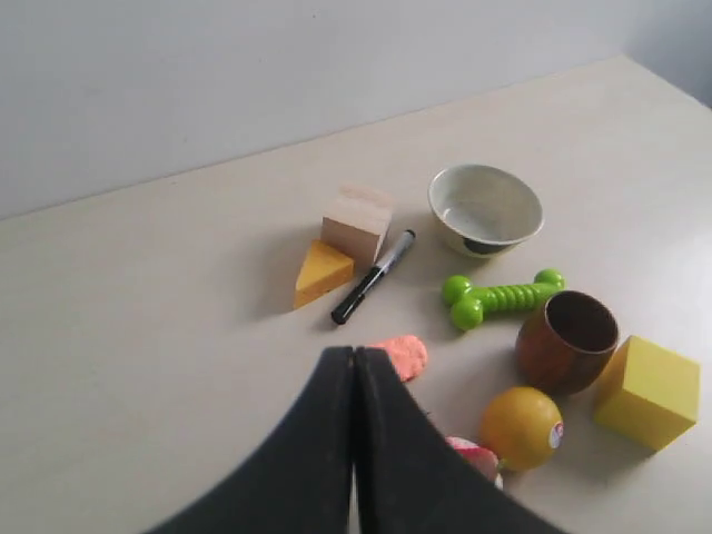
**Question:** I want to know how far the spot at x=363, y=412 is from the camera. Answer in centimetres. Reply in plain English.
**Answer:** From the viewpoint of this photo, the spot at x=363, y=412 is 9.1 centimetres away.

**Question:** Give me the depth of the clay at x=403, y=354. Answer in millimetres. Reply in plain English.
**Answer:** The clay at x=403, y=354 lies at roughly 493 millimetres from the camera.

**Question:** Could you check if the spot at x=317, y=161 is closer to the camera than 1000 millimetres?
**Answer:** Yep

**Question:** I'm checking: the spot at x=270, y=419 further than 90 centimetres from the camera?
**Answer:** Nope

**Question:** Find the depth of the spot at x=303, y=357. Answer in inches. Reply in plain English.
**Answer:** The spot at x=303, y=357 sits 19.4 inches from the camera.

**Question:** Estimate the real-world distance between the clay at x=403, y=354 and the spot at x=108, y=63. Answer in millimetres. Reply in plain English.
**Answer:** The distance separating the clay at x=403, y=354 and the spot at x=108, y=63 is roughly 384 millimetres.

